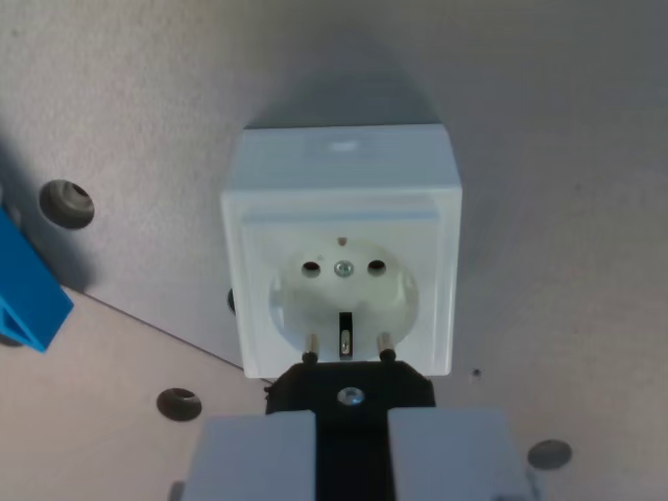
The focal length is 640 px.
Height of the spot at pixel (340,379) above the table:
10 cm
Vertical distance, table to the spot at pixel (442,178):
4 cm
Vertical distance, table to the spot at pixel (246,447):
12 cm
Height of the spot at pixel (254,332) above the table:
5 cm
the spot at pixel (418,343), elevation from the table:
5 cm
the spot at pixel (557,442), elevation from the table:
0 cm
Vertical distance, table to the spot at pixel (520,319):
0 cm
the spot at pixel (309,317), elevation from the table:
4 cm
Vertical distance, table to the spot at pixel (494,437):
11 cm
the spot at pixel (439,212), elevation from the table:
4 cm
